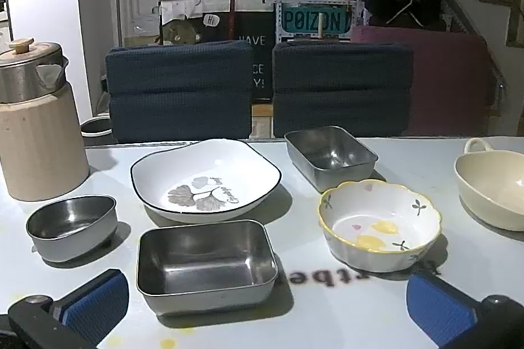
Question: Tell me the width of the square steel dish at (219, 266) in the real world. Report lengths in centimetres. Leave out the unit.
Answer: 14.2

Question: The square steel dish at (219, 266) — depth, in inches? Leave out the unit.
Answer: 18.5

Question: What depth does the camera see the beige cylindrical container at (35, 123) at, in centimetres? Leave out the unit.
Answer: 53.1

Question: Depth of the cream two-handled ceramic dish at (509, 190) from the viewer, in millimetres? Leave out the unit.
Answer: 589

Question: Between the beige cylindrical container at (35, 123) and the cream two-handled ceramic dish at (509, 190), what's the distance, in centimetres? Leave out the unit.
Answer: 71.6

